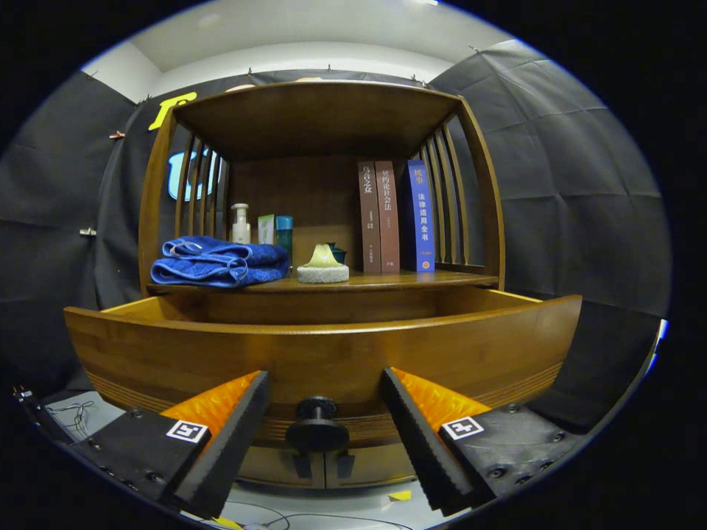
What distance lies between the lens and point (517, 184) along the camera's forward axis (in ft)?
2.313

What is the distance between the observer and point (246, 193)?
0.587m

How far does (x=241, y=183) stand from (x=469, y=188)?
34.81 inches

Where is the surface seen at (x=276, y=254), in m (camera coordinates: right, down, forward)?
(-0.122, -0.020, 0.370)

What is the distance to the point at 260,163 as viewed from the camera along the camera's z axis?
589 mm

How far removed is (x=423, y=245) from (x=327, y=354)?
1.242ft

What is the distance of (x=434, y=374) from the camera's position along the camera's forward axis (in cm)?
14.4

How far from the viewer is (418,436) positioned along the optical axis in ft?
0.226

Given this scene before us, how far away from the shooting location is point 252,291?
0.279 m

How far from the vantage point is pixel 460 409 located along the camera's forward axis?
8.3 centimetres

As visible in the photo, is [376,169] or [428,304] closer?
[428,304]

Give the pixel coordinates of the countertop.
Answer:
(379,280)

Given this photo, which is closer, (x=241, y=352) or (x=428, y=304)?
(x=241, y=352)

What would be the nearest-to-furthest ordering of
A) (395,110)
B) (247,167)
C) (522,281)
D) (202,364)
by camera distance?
(202,364) < (395,110) < (247,167) < (522,281)

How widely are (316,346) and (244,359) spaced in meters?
0.047

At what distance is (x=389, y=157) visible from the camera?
2.076ft

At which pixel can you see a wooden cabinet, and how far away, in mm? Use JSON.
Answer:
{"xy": [320, 221], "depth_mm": 615}

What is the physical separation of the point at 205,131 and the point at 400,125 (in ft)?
1.389

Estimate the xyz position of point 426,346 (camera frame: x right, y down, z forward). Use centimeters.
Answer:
(4.8, 5.9, 14.3)
